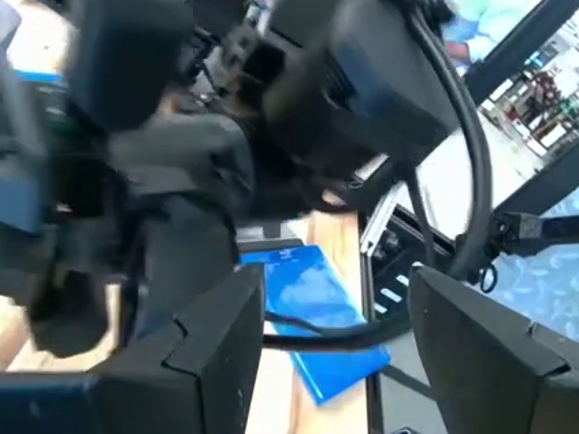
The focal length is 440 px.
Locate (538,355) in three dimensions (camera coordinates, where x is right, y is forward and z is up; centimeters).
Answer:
(3.6, 6.3, -2.0)

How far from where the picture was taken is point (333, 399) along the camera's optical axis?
0.464 m

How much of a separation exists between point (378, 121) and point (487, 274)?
0.799 metres

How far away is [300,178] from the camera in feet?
0.653

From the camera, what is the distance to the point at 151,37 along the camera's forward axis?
128mm

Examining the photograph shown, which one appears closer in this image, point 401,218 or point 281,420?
point 281,420

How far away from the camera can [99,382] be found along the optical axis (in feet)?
0.114

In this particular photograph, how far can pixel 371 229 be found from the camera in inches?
28.57

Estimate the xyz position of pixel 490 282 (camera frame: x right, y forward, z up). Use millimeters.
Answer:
(403, 872, -132)

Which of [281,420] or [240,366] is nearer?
[240,366]

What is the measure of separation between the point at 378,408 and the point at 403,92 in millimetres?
431

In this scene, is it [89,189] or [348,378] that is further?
[348,378]

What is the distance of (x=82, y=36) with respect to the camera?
122 millimetres

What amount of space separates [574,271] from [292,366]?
2189 millimetres

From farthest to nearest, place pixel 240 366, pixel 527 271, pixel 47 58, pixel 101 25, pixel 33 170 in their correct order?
pixel 527 271 → pixel 47 58 → pixel 33 170 → pixel 101 25 → pixel 240 366

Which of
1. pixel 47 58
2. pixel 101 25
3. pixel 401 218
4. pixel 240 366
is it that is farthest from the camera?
pixel 401 218

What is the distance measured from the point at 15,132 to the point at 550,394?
0.532ft

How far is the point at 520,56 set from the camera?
581mm

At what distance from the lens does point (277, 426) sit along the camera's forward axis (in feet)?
1.315

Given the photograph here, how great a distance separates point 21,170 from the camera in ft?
0.480

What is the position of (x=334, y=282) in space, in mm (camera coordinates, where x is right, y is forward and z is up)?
(61, 590, -87)

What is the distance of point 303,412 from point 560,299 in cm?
219.1

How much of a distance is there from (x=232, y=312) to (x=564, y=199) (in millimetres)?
2530
